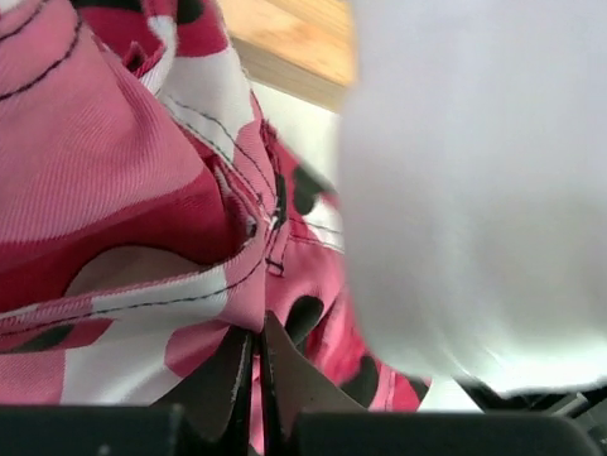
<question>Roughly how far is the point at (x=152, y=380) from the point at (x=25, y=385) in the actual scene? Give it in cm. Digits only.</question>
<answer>3.1</answer>
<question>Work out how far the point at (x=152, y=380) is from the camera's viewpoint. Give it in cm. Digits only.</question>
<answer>12.6</answer>
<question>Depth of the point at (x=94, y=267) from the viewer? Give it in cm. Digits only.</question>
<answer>10.9</answer>
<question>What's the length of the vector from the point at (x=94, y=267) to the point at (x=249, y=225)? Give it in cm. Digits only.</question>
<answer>3.9</answer>
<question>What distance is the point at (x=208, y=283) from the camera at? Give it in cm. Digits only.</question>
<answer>11.3</answer>
